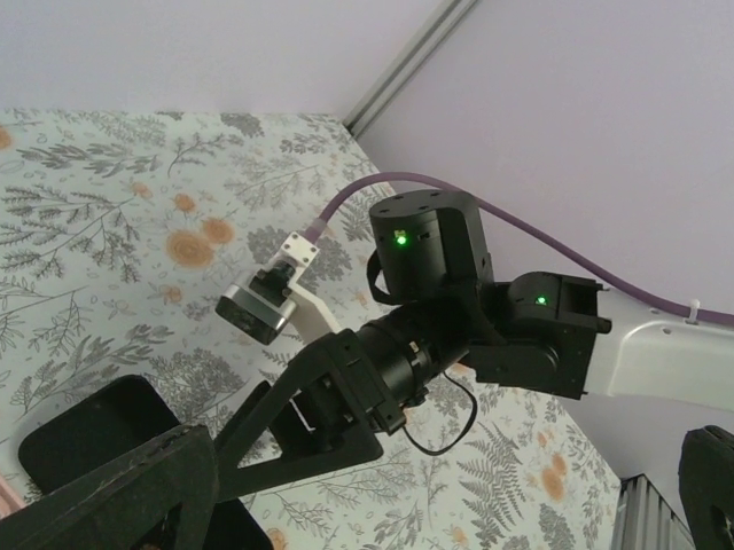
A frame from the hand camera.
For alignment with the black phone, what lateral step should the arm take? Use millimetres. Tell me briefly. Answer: To be in line with the black phone, the fingertips should slide 205 mm left.
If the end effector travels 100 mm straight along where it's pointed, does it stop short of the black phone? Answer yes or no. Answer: Yes
